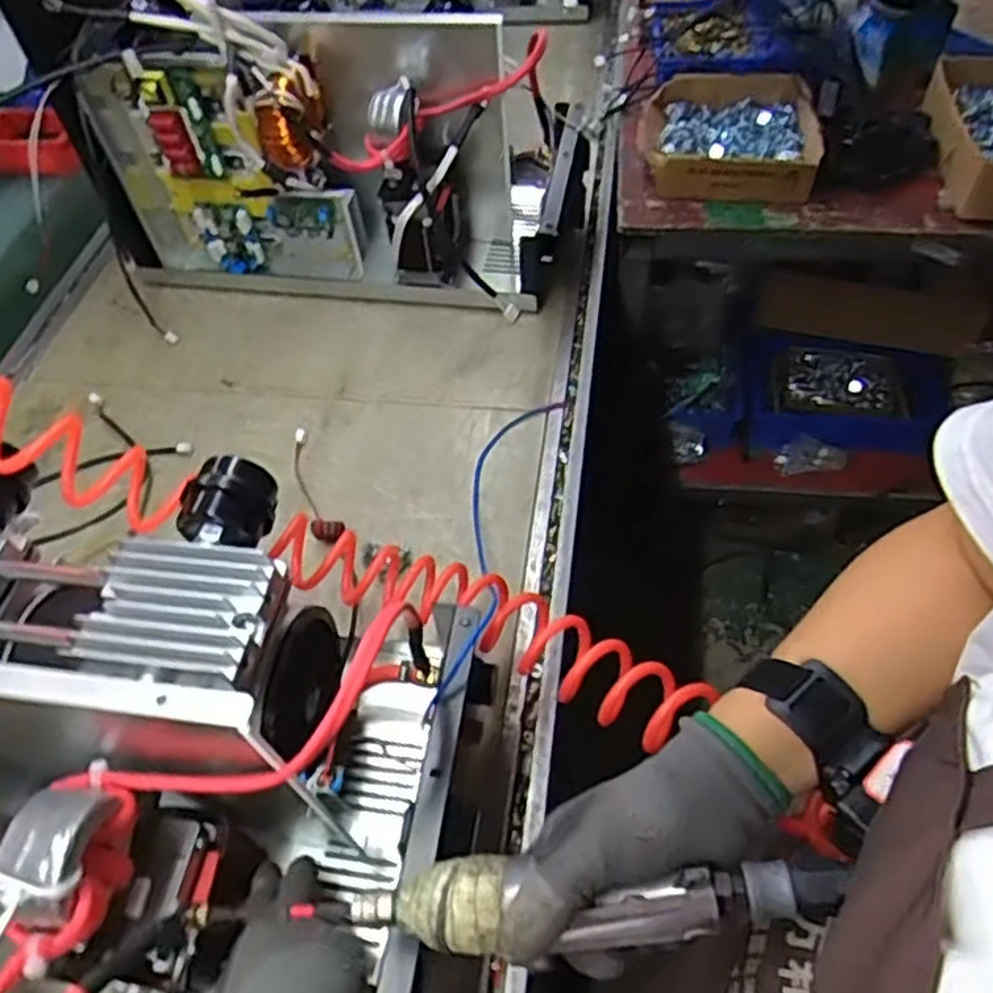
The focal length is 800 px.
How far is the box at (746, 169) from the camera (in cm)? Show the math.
Edges: (637, 139), (823, 139)
Real size ≈ 23.3 cm
Size in the image = 823 - 637 = 186 px
Depth = focal length × real size / size in the image = 800 × 23.3 / 186 = 100.2 cm
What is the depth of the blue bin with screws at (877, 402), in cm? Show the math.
Edges: (742, 392), (951, 398)
Real size ≈ 34.5 cm
Size in the image = √((951 - 742)² + (398 - 392)²) = 209 px
Depth = focal length × real size / size in the image = 800 × 34.5 / 209 = 132.1 cm
